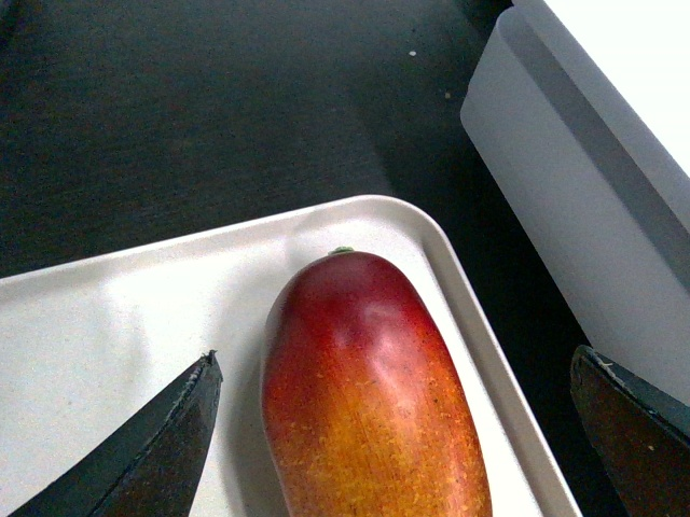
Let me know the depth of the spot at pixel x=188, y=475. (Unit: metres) 0.085 m
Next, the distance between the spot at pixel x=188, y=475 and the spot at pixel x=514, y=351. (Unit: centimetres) 14.3 cm
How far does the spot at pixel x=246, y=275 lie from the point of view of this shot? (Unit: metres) 0.189 m
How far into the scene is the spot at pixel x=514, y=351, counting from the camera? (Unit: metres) 0.185 m
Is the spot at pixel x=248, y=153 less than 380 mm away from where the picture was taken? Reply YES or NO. YES
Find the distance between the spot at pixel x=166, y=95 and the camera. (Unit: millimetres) 240 mm
